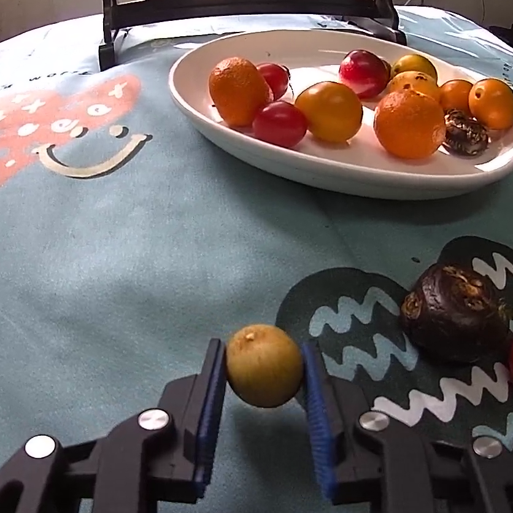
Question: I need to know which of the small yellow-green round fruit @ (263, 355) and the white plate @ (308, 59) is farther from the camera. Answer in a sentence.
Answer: When the small yellow-green round fruit @ (263, 355) and the white plate @ (308, 59) are compared by camera distance, the farther is the white plate.

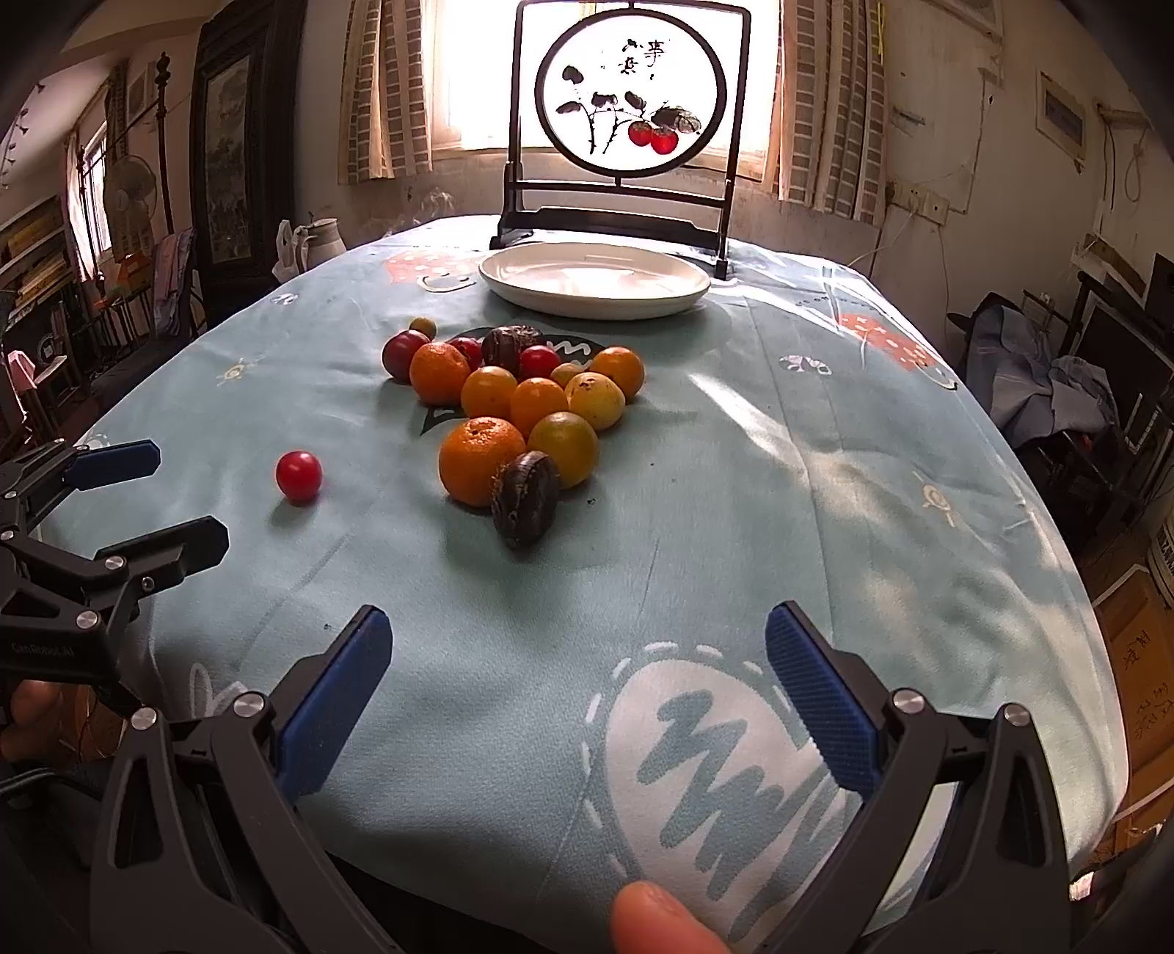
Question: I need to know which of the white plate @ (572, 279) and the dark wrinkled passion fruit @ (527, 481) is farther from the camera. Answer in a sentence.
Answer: When the white plate @ (572, 279) and the dark wrinkled passion fruit @ (527, 481) are compared by camera distance, the farther is the white plate.

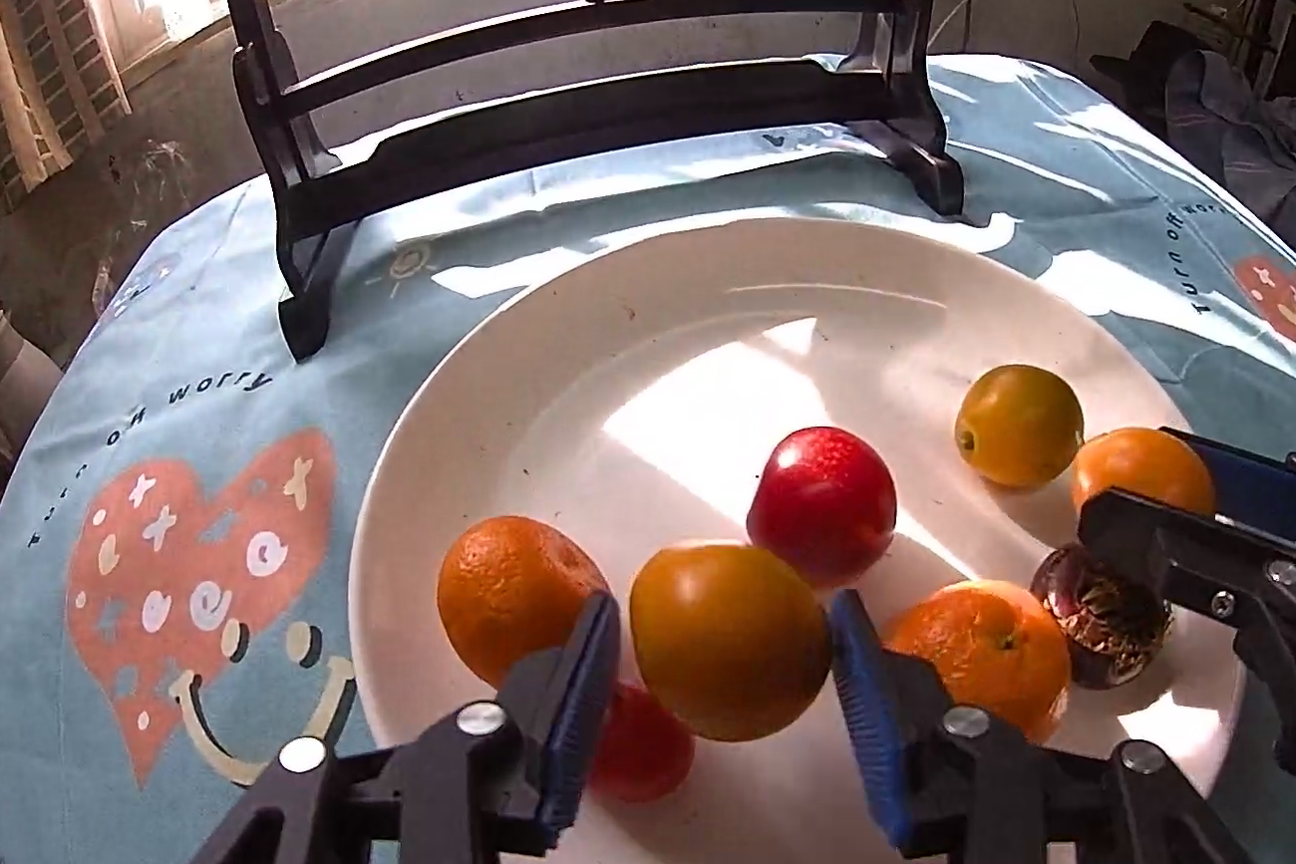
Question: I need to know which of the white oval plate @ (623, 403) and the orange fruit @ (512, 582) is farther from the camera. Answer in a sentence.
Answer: When the white oval plate @ (623, 403) and the orange fruit @ (512, 582) are compared by camera distance, the farther is the white oval plate.

